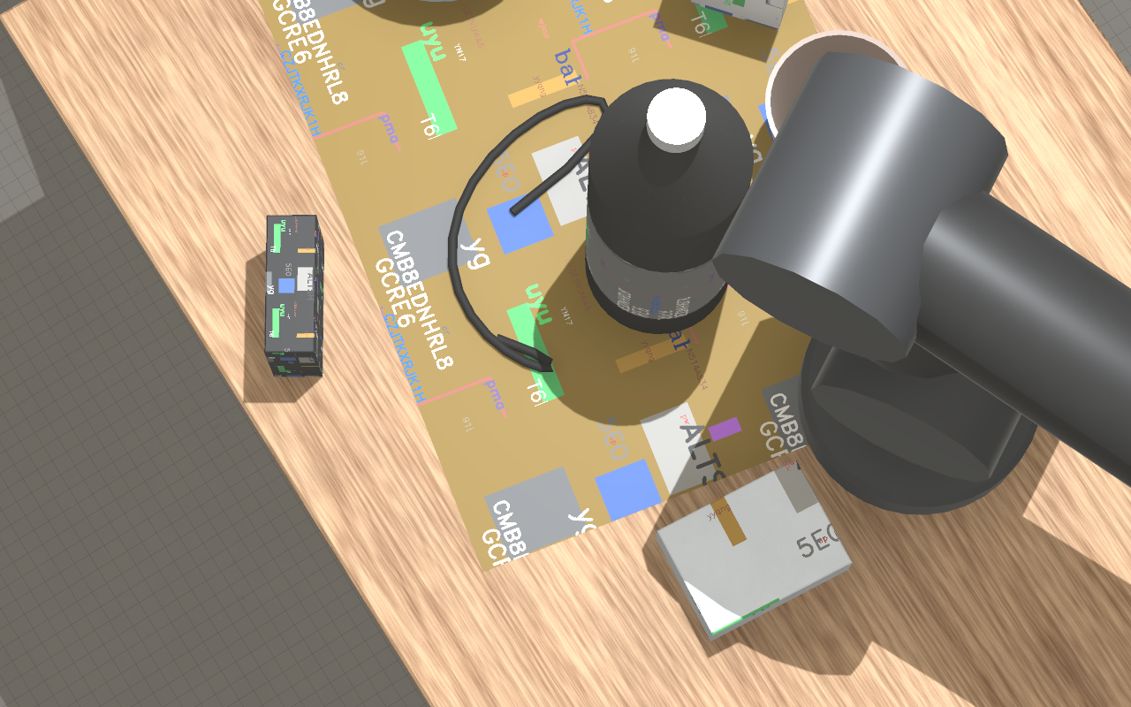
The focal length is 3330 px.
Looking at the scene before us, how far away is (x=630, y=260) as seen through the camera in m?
1.835

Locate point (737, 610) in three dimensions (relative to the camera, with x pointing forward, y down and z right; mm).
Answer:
(1928, 149, 99)

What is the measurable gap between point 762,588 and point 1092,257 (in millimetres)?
290

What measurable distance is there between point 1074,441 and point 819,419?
31.0 cm

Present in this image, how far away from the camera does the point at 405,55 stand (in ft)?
6.657

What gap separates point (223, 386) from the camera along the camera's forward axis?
278.4cm

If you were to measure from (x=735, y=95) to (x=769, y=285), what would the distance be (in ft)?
1.257

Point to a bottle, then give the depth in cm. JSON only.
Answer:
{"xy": [663, 202], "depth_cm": 174.5}

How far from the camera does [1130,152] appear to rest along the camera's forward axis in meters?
2.018

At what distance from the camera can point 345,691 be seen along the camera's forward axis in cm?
272.9

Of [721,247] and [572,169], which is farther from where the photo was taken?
[572,169]

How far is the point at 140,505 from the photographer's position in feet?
9.061

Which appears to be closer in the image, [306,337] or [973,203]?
[973,203]

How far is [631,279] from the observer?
6.154 feet

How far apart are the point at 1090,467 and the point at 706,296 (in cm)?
25.5

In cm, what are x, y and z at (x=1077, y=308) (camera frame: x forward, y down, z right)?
(163.2, -2.2, 25.1)

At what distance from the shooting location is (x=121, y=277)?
9.197 feet
